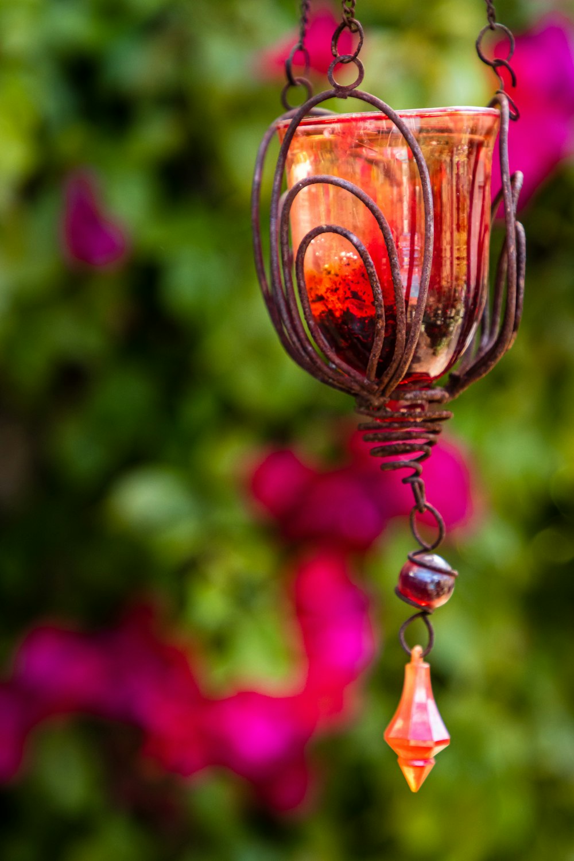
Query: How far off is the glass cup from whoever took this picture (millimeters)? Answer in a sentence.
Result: Along the camera's viewing axis, the glass cup is 473 millimeters out.
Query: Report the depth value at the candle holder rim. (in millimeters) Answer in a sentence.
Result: As far as I can tell, the candle holder rim is 460 millimeters from the camera.
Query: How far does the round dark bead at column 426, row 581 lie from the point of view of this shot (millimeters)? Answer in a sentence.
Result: The estimated depth of the round dark bead at column 426, row 581 from the camera is 486 millimeters.
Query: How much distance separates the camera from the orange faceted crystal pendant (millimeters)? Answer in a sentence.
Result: Along the camera's viewing axis, the orange faceted crystal pendant is 484 millimeters out.
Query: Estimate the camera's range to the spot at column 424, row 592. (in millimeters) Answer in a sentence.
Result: From the viewpoint of this photo, the spot at column 424, row 592 is 486 millimeters away.
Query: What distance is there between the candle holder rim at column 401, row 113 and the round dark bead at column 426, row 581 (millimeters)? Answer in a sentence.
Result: The candle holder rim at column 401, row 113 and the round dark bead at column 426, row 581 are 142 millimeters apart.
